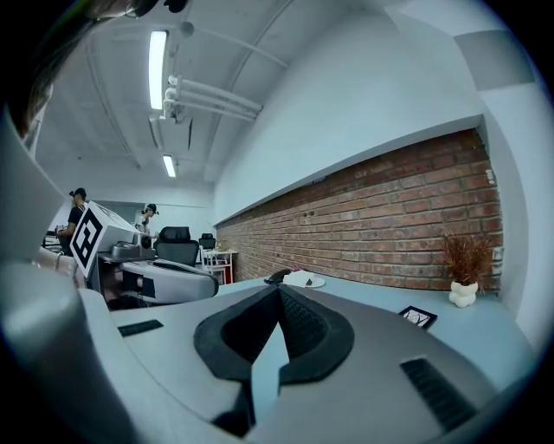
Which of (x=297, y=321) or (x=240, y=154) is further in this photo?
(x=240, y=154)

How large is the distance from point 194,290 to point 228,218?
2.728 meters

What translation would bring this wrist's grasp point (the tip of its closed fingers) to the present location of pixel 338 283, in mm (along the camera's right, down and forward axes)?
(340, 299, 563)

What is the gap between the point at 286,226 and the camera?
3.950 ft

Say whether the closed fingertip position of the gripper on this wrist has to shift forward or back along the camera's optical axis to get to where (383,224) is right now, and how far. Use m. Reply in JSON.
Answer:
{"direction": "forward", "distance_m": 0.454}

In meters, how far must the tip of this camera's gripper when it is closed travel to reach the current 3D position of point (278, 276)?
0.700

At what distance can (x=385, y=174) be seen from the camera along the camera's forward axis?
21.50 inches

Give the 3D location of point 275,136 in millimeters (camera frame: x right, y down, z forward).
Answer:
(-38, -852, 1183)

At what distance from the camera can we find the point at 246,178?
5.826ft

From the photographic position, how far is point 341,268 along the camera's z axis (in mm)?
738

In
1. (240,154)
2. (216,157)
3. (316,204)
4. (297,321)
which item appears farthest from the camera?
(216,157)

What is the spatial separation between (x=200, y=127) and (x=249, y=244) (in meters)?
2.573

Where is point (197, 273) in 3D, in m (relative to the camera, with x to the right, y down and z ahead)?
(-0.095, 0.061, 0.133)

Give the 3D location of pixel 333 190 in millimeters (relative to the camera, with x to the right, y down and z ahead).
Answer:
(357, -204, 812)

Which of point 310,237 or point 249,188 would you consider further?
point 249,188

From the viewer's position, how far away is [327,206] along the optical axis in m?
0.852

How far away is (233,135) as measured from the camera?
2428mm

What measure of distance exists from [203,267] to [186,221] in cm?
269.7

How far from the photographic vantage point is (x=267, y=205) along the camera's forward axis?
150.4 cm

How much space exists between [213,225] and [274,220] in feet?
11.770

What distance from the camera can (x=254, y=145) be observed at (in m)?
1.632

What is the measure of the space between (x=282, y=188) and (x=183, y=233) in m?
1.162

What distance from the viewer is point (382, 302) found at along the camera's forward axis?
390mm

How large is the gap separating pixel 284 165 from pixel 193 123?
2.453 meters

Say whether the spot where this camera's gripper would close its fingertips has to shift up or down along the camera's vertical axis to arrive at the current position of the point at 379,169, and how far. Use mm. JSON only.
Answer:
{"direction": "up", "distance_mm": 328}

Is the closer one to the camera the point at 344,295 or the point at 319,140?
the point at 344,295

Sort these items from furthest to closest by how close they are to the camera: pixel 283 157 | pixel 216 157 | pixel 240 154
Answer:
pixel 216 157 → pixel 240 154 → pixel 283 157
